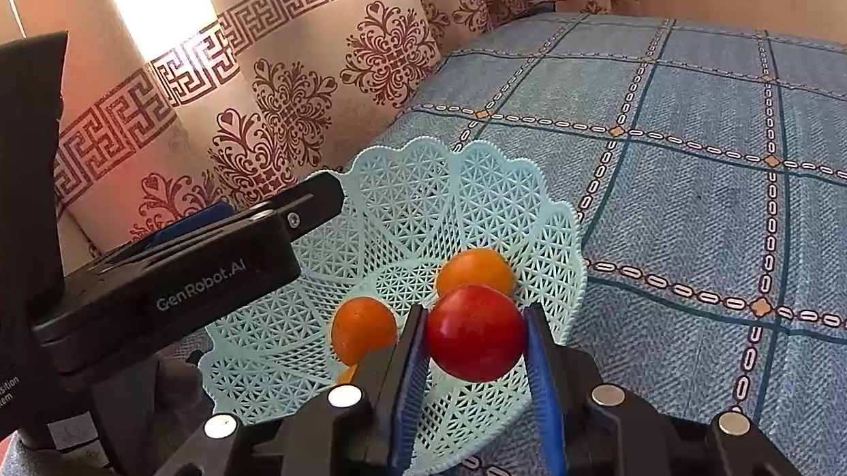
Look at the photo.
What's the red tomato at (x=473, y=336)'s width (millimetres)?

28 mm.

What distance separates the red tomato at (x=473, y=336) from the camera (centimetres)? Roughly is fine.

11 cm.

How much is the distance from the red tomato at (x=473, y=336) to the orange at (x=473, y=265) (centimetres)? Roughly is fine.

11 cm.

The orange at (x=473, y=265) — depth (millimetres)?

221 mm.

